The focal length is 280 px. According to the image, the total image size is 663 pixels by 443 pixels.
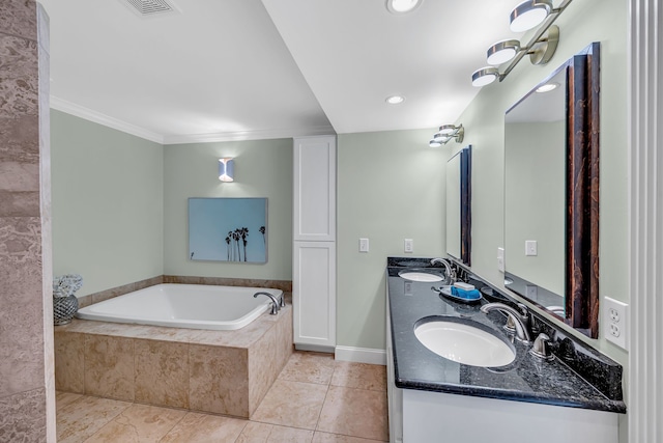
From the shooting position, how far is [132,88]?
2229mm

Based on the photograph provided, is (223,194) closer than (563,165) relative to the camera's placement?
No

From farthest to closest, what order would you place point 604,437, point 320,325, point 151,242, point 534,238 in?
point 151,242, point 320,325, point 534,238, point 604,437

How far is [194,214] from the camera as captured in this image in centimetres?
350

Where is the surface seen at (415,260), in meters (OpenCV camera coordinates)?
(0.81, 0.38, 2.64)

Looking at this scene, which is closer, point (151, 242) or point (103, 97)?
point (103, 97)

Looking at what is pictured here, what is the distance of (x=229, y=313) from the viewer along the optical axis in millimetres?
3174

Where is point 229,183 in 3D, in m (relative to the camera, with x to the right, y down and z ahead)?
(-1.27, -0.48, 3.45)

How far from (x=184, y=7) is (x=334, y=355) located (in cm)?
296

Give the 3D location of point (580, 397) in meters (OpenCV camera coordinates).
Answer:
(0.71, 0.50, 0.79)

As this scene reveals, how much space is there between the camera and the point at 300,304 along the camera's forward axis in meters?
2.87

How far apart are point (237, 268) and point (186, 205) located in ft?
3.45

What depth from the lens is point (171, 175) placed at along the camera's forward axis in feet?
11.7

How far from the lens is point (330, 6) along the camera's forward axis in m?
1.08

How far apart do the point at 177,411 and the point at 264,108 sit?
2593 mm

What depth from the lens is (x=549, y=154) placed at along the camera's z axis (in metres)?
1.06

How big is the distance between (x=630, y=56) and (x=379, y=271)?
7.29 feet

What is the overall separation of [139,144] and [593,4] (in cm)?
392

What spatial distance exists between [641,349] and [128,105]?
139 inches

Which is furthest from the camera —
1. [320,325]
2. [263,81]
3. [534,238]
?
[320,325]

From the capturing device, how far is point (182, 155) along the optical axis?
3.54 meters

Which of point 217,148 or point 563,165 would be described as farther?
point 217,148

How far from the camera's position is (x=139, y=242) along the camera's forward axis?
325 centimetres
